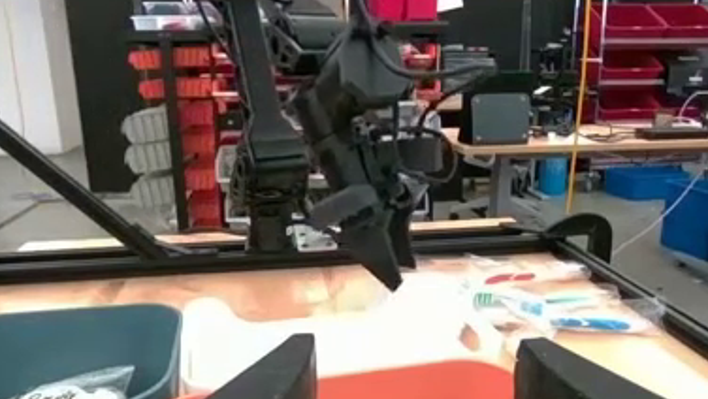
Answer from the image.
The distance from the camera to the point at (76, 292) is 72.6 centimetres.
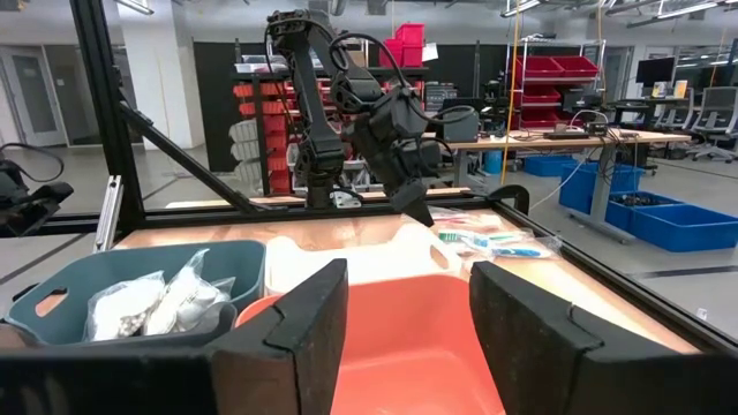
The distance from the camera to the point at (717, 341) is 35.4 centimetres.
